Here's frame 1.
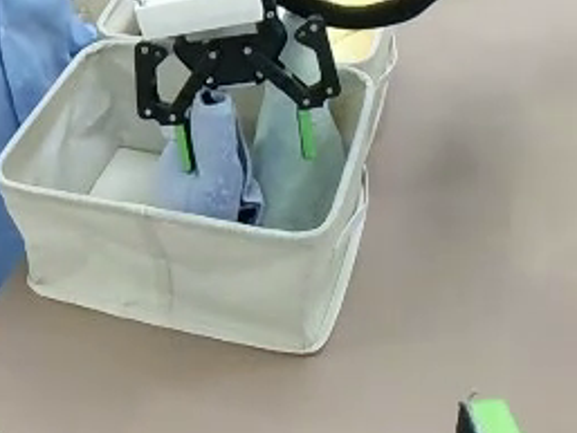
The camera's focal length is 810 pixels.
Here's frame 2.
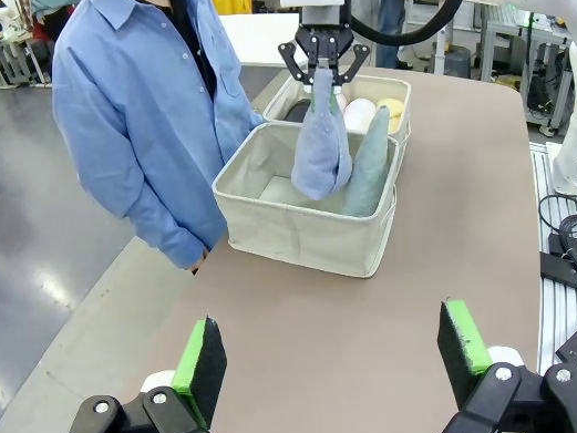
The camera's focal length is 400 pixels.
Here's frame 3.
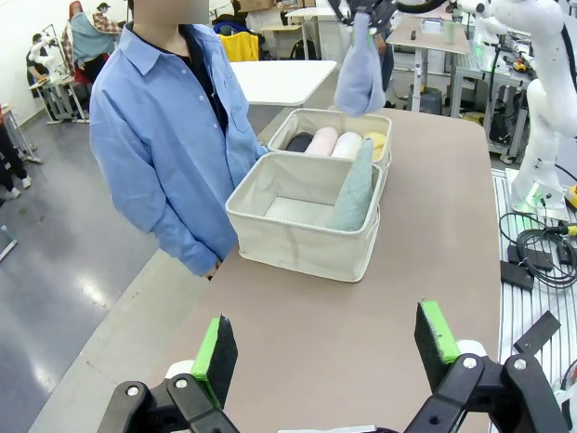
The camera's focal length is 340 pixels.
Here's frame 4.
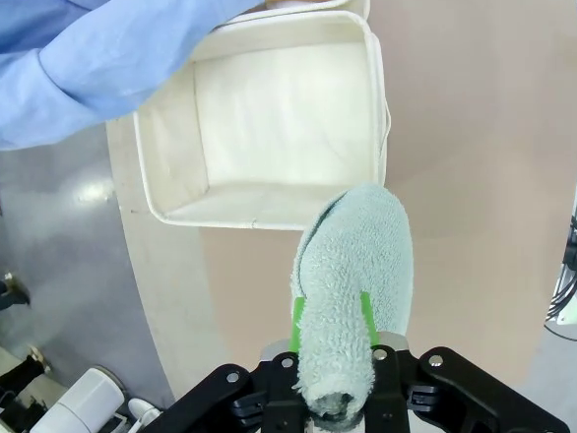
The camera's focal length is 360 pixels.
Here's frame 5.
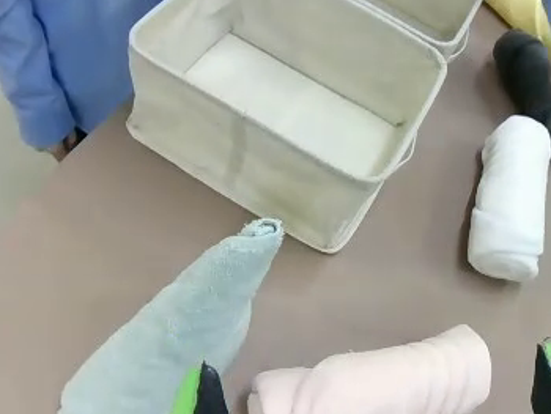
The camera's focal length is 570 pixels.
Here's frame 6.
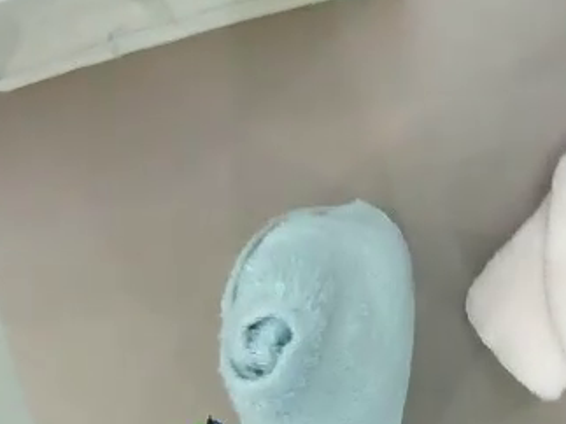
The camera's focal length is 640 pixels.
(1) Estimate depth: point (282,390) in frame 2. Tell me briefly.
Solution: 21.3 inches or so.
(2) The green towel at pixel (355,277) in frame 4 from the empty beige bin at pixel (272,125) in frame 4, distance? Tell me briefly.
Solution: 14.7 inches
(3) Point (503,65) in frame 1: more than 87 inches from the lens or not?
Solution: No
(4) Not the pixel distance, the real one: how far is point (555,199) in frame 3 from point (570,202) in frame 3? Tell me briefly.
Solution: They're about 3.8 inches apart.
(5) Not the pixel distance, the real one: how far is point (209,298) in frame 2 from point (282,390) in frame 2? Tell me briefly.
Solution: Around 8.3 inches.
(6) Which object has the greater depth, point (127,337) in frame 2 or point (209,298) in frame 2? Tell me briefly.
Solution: point (127,337) in frame 2
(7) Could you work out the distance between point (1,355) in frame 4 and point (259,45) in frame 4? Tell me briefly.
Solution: I'd say 205.5 inches.
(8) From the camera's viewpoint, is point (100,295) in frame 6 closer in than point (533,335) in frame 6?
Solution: No
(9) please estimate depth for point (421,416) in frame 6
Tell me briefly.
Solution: Estimated at 13.5 inches.
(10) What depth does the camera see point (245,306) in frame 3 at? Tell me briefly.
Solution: 25.4 inches from the camera.
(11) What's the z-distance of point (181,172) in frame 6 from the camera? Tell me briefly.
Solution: That's 14.0 inches.
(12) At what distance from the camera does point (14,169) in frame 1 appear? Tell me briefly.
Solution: Estimated at 25.9 inches.
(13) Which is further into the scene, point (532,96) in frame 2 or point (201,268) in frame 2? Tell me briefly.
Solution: It's point (532,96) in frame 2.
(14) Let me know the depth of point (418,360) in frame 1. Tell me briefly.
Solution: I'd say 26.4 inches.
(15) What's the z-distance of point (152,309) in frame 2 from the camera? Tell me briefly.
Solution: Its depth is about 67.1 inches.
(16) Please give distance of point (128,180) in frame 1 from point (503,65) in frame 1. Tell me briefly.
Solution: Approximately 18.9 inches.
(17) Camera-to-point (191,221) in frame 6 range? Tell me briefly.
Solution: I'd say 14.1 inches.
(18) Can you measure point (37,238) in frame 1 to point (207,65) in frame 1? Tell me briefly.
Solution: roughly 8.6 inches
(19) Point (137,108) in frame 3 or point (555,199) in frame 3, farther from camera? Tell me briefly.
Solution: Point (555,199) in frame 3 lies farther out.
